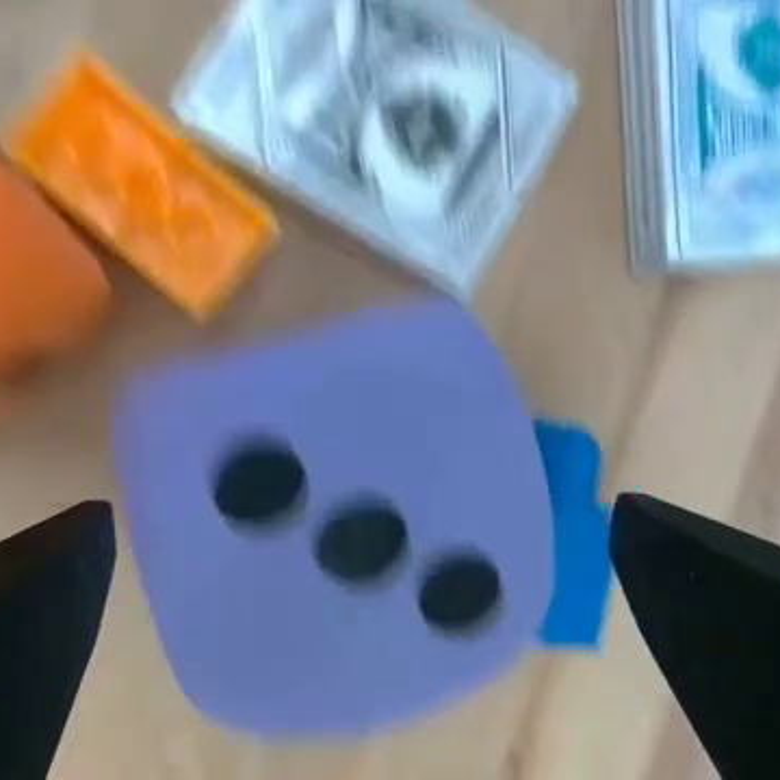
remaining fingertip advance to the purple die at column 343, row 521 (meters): 0.015
